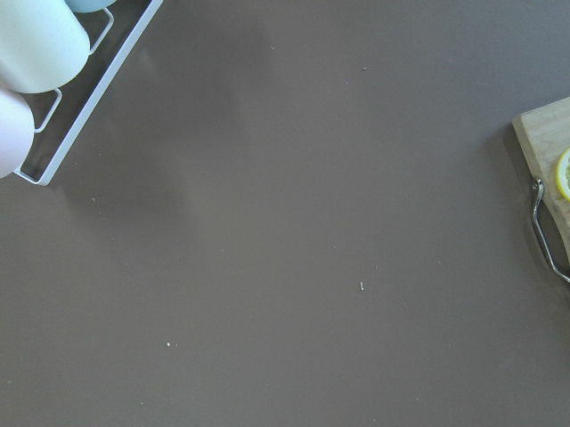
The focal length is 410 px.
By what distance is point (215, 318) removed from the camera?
1.254 feet

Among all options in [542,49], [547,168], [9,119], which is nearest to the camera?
[9,119]

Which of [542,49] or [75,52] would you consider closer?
[75,52]

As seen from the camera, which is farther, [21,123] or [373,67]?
[373,67]

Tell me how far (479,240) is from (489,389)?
0.14 metres

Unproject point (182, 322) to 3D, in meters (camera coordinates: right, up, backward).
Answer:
(-0.095, -0.098, -0.382)

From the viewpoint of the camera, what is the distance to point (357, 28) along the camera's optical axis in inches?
15.69

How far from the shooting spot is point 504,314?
0.38 meters

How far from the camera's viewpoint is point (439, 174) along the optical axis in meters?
0.39

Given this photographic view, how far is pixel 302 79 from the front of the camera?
0.40 meters

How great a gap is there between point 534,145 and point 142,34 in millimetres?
380

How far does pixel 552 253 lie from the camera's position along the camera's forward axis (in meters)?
0.39

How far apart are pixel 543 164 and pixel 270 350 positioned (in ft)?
0.99

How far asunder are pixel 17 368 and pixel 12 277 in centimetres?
8.3

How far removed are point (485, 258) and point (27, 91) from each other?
1.335 ft

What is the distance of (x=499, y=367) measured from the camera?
1.250ft

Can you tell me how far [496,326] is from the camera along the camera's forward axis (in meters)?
0.38

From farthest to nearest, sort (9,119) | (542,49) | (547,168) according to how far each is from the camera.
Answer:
(542,49), (547,168), (9,119)

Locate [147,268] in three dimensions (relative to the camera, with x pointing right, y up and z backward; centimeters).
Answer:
(-12.8, -4.9, -38.4)

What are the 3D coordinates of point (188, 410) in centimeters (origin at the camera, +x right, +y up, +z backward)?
(-8.8, -17.8, -37.7)

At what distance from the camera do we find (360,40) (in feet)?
1.30

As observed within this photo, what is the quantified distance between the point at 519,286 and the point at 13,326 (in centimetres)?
47.0

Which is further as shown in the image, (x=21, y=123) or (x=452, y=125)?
(x=452, y=125)
